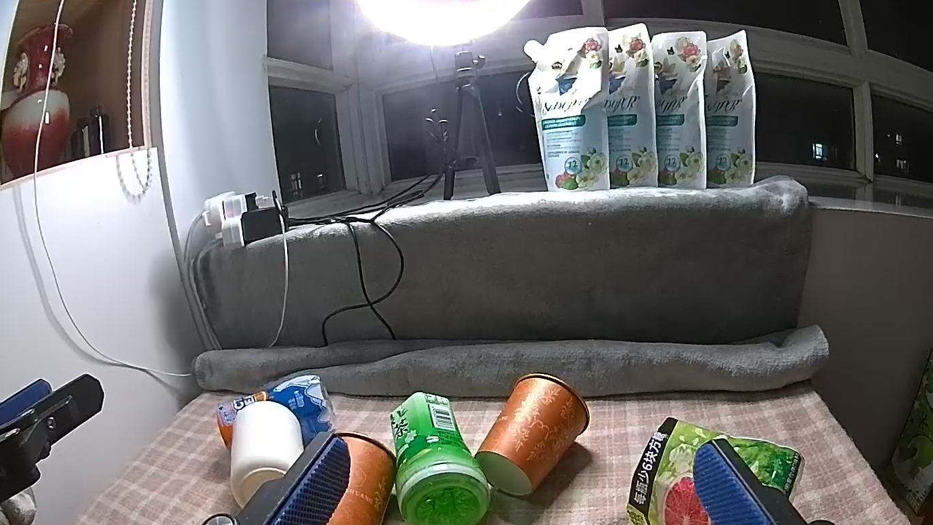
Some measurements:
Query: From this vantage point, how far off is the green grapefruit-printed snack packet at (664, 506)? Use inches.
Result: I'd estimate 8.5 inches.
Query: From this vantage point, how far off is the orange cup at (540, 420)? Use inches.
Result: I'd estimate 12.2 inches.
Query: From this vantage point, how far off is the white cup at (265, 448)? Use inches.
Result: I'd estimate 10.9 inches.
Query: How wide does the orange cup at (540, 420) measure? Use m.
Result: The orange cup at (540, 420): about 0.057 meters.
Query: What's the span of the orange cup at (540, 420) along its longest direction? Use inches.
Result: 3.9 inches, roughly.
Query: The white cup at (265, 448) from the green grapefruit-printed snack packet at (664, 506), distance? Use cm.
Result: Just about 29.3 centimeters.
